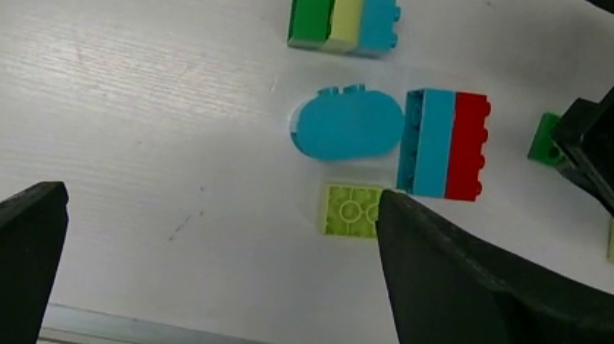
### With a dark bar growing down from the image's top, would the rounded cyan brick seen at column 348, row 123 stay uncovered longer than the lime square brick seen at column 355, row 207?
[a] no
[b] yes
[a]

### If y increases upward from the bottom of the image, is the y of the lime square brick seen at column 355, row 207 minus the y of the rounded cyan brick seen at column 348, row 123 negative or positive?
[a] negative
[b] positive
[a]

